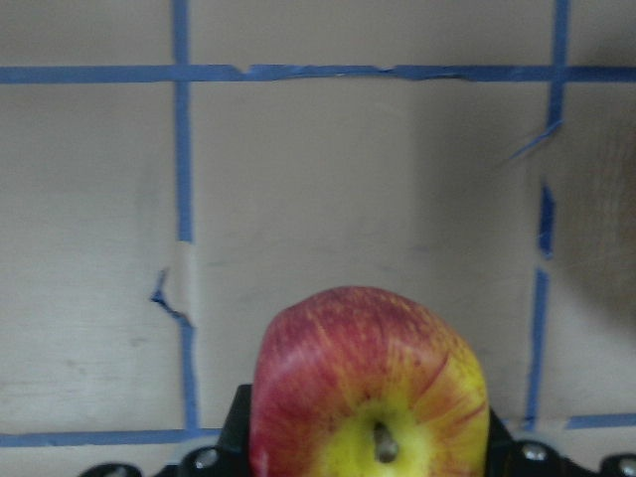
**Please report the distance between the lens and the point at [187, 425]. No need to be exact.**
12 inches

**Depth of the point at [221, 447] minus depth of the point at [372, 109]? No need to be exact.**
-7 inches

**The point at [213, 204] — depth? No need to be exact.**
12 inches

